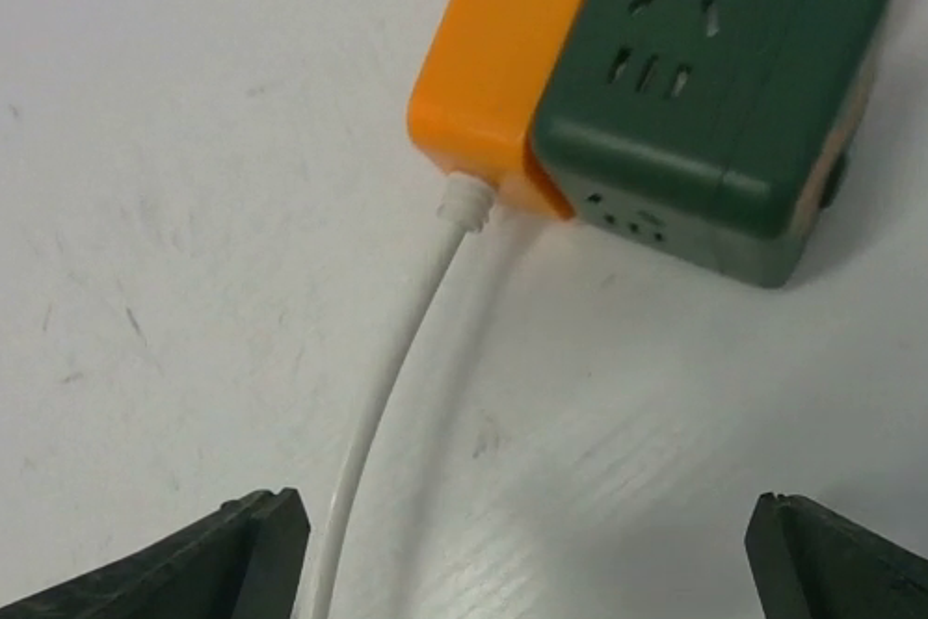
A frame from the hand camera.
- In the camera image, which way does the gripper travel when it goes straight from the green block at pixel column 707, row 88 over to the orange socket strip at pixel column 495, row 64: left or right?
A: right
B: left
- B
- Suppose the image is cut in two down the middle and only the left piece is saved. Is the green block at pixel column 707, row 88 in the saved piece?
A: yes
B: no
- B
